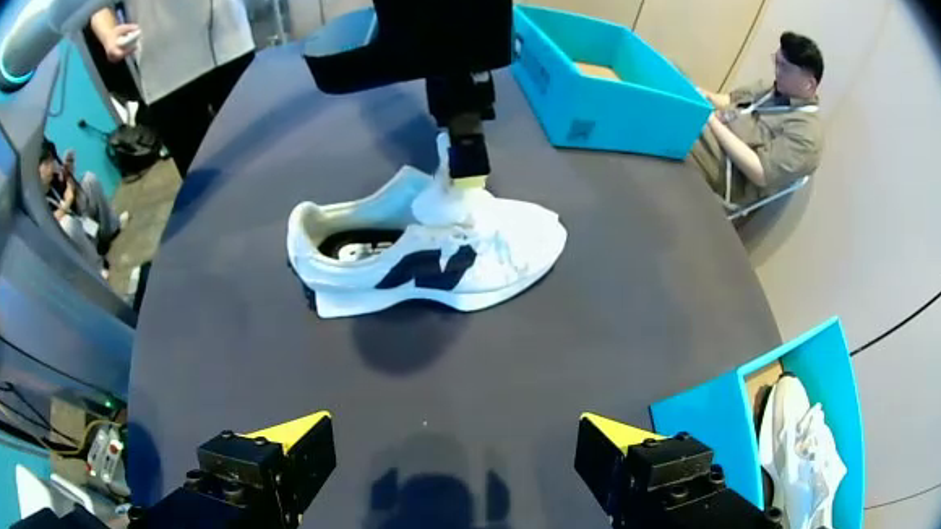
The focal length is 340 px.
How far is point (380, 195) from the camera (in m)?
0.314
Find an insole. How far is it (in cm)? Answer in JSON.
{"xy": [359, 244], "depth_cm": 34.3}
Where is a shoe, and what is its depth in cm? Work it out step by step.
Position in the image: (463, 249)
Edge pixels: (423, 173), (429, 299)
Size in the image = √((429 − 423)² + (299 − 173)²) = 126 px
Real size ≈ 12.5 cm
Depth = focal length × real size ÷ size in the image = 340 × 12.5 ÷ 126 = 33.7 cm
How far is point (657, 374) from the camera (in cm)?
34.3
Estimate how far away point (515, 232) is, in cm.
33.3
